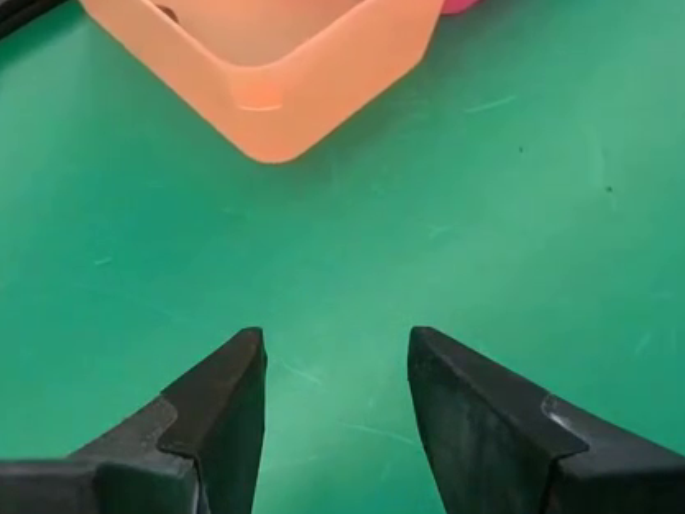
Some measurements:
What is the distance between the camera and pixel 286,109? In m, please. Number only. 0.210
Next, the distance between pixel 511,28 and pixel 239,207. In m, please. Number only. 0.175
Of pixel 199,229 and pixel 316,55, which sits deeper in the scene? pixel 199,229
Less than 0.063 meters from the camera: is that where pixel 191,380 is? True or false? False
